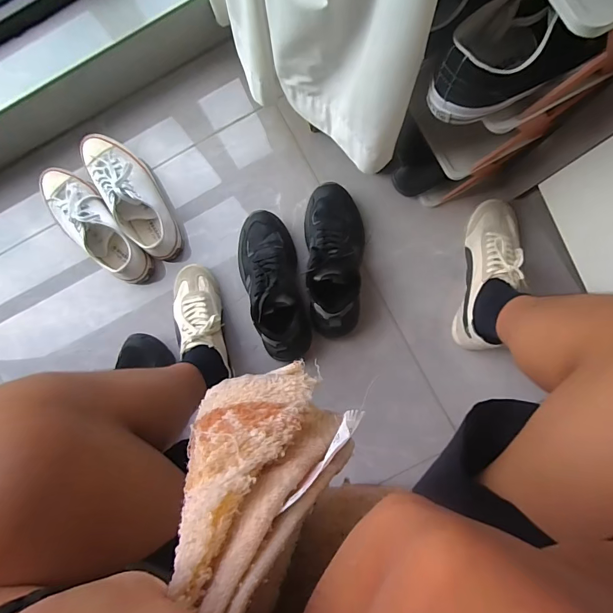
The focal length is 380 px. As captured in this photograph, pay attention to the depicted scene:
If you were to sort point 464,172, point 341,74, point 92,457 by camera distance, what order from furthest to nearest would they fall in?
1. point 464,172
2. point 341,74
3. point 92,457

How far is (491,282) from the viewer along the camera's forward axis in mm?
671

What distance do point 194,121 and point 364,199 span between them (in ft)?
1.75

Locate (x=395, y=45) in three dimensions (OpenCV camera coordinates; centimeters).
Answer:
(9.4, -27.5, 39.6)

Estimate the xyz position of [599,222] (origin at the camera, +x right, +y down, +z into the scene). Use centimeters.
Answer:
(48.5, -13.9, 62.3)

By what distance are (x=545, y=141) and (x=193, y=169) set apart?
0.67 m

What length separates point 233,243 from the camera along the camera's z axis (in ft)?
2.62

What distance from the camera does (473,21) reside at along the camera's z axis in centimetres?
40.3

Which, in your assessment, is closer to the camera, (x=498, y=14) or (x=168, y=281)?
(x=498, y=14)

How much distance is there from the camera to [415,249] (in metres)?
0.80

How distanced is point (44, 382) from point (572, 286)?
0.88 m

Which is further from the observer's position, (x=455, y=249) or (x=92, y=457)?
(x=455, y=249)

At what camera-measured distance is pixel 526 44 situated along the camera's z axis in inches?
16.13

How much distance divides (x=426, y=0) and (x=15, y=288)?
109.3cm

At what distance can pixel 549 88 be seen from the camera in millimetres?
428

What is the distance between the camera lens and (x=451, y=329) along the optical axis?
77.2 centimetres

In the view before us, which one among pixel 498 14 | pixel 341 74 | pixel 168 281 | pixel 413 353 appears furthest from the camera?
pixel 168 281

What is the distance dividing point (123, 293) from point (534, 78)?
815 millimetres

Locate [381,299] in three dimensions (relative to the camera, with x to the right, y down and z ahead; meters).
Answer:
(0.158, -0.015, 0.791)

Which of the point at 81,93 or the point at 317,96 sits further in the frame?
the point at 81,93

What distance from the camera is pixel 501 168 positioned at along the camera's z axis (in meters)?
0.73

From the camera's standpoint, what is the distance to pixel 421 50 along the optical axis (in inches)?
15.35

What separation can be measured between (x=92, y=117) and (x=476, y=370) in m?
1.01
